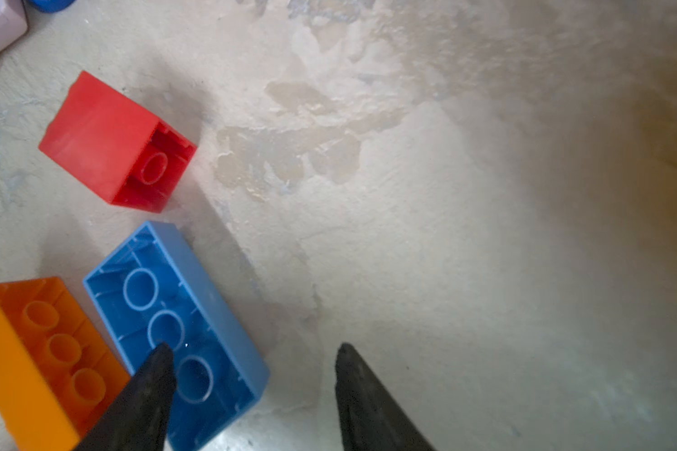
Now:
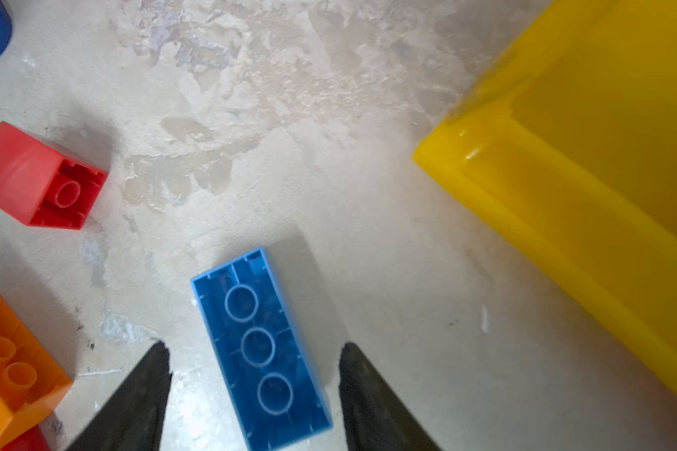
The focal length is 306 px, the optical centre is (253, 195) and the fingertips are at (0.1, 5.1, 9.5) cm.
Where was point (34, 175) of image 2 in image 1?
[121, 142]
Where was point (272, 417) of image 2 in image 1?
out of view
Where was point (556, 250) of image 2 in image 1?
out of view
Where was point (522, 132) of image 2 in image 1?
out of view
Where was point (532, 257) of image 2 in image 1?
out of view
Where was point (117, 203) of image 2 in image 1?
[206, 185]
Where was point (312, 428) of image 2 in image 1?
out of view
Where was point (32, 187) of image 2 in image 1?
[118, 156]
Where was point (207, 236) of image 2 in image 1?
[324, 237]
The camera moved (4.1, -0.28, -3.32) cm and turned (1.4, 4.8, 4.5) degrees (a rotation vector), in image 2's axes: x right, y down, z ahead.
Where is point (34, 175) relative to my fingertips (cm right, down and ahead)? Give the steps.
Match in image 1: (121, 142)
Lens distortion: small
Corrected for the turn = (121, 142) rotated by (-1.4, -4.8, -4.5) degrees = (86, 160)
Disparity in x = 86 - 34 = 52 px
Pixels from centre = 86 - 253 = -167 px
Depth = (focal length * move right - pixels from centre * move ahead) / disparity = (306 * 4.1 - (-167) * (-3.32)) / 52 = (1254.6 - 554.44) / 52 = 700.16 / 52 = 13.5 cm
Right of the camera = (x - centre x) * depth / focal length = (34 - 253) * 13.5 / 306 = -9.7 cm
Down from the camera = (y - centre y) * depth / focal length = (175 - 195) * 13.5 / 306 = -0.9 cm
Offset = (right, down, depth) - fingertips = (-9.7, -0.9, 13.5) - (0.1, 5.1, 9.5) = (-9.8, -6.0, 4.0) cm
If I closed now, would that point be between the fingertips? no
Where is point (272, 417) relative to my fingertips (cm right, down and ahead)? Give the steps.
Match in image 1: out of view, so can't triangulate
Depth by eye: about 12.2 cm
Right of the camera: about 0.7 cm
Down from the camera: about 8.3 cm
Offset = (right, down, depth) - fingertips = (0.7, 8.3, 12.2) - (0.1, 5.1, 9.5) = (0.6, 3.2, 2.7) cm
If I closed now, would that point be between the fingertips? no
